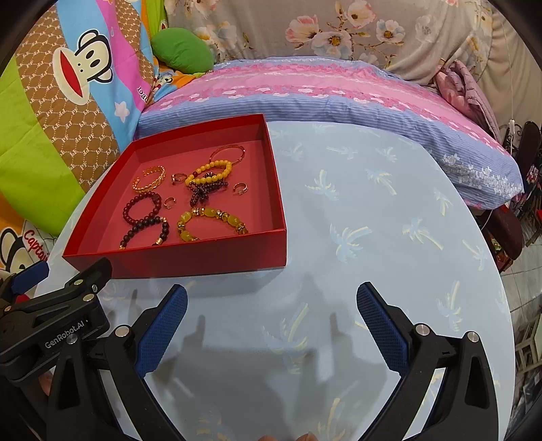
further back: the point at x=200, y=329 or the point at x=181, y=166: The point at x=181, y=166
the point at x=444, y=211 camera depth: 0.211 meters
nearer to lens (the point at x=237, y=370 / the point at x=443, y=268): The point at x=237, y=370
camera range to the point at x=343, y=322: 0.147 meters
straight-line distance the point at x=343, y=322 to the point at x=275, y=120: 0.415 meters
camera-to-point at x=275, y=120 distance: 0.419 meters
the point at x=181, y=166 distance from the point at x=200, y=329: 0.247 meters
